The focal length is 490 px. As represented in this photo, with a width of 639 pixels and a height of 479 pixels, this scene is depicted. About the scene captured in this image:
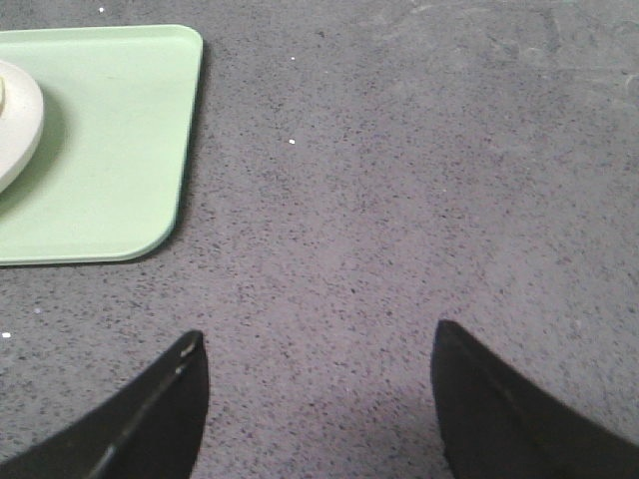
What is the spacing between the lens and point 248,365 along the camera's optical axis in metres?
0.288

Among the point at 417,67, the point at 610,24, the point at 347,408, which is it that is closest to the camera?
the point at 347,408

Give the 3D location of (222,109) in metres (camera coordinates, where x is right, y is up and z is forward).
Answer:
(-0.081, 0.102, 0.422)

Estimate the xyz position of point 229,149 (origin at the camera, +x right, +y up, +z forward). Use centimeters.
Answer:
(-7.0, 6.3, 39.4)

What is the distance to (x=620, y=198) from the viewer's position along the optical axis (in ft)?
1.157

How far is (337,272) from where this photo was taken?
0.323 m

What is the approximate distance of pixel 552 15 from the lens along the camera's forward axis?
491 millimetres

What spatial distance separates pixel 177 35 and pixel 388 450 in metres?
0.410

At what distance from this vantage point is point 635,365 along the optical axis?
0.282 m

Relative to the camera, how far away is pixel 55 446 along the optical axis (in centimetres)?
7.0

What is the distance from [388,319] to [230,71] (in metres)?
0.280

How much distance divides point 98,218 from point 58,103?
0.470 ft

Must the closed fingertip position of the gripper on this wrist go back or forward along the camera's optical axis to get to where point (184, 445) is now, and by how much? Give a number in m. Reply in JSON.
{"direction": "back", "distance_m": 0.023}

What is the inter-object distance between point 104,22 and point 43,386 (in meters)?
0.380

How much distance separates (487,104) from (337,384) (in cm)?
27.1

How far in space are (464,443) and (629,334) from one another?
25.3 centimetres

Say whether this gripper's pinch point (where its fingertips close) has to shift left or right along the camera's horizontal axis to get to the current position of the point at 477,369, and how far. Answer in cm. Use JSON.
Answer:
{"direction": "right", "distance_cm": 2.6}

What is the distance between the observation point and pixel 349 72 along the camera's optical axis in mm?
448

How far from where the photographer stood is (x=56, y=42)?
0.479 m

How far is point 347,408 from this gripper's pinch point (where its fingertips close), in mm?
171

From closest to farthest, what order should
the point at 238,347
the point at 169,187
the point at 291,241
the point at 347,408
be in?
the point at 347,408, the point at 238,347, the point at 291,241, the point at 169,187

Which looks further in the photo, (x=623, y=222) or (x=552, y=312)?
(x=623, y=222)

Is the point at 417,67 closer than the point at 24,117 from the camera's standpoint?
No

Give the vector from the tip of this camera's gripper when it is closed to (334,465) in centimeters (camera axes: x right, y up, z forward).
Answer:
(0.7, -9.1, 14.0)

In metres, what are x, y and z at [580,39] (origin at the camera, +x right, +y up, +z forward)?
(0.248, 0.177, 0.466)

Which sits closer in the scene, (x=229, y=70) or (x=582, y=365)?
(x=582, y=365)

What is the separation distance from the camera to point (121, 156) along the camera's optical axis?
1.273ft
